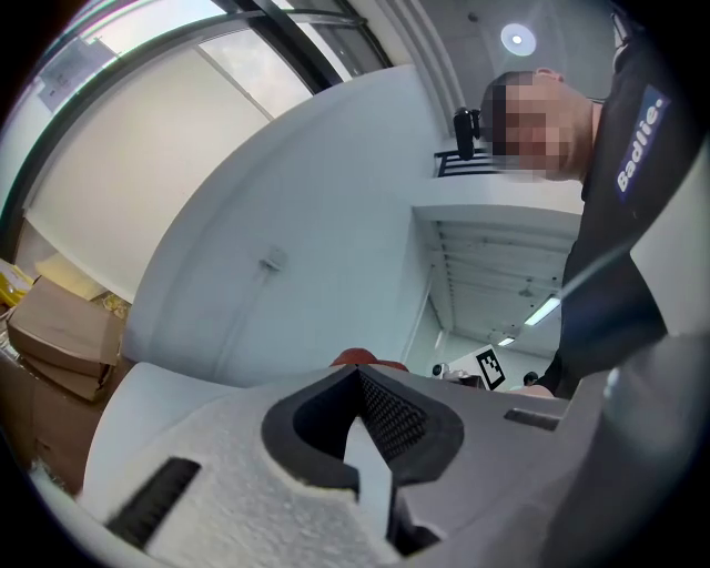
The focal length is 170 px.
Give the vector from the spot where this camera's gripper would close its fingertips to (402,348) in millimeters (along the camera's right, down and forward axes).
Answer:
(527, 702, 1723)

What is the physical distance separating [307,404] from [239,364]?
703 millimetres

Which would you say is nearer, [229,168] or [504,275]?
[229,168]

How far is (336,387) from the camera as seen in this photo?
8.5cm

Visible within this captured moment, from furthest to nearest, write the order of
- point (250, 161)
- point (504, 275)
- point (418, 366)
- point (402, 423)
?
point (418, 366), point (504, 275), point (250, 161), point (402, 423)

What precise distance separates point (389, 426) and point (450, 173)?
235.0 cm

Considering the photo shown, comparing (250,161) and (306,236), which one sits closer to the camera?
(250,161)

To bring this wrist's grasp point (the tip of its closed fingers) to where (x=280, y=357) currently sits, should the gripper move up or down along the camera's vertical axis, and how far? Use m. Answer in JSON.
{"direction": "down", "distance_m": 0.284}

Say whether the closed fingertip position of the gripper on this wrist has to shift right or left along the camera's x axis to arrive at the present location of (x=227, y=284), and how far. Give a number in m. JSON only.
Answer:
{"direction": "left", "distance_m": 0.448}

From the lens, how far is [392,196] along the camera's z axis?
1163 mm

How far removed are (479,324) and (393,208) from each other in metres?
3.919

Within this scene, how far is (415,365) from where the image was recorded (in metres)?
3.166

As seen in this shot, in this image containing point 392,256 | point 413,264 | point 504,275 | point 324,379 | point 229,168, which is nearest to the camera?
point 324,379

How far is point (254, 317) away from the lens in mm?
585

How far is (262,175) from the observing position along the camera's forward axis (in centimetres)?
50.4

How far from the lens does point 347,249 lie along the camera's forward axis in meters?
0.911

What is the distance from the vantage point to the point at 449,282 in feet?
8.930

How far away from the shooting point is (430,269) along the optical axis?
216.2 cm

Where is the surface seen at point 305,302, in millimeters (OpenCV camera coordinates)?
(-234, 86, 759)

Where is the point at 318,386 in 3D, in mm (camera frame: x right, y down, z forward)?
(-20, 55, 80)

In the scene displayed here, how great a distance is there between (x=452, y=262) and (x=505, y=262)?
2.421 feet

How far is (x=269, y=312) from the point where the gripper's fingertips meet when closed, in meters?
0.634

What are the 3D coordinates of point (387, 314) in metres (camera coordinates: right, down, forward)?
(0.270, 0.261, 1.395)

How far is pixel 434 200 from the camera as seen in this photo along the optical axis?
1.348 metres

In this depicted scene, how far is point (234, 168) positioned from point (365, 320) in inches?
42.49

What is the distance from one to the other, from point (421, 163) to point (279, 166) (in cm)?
160.7
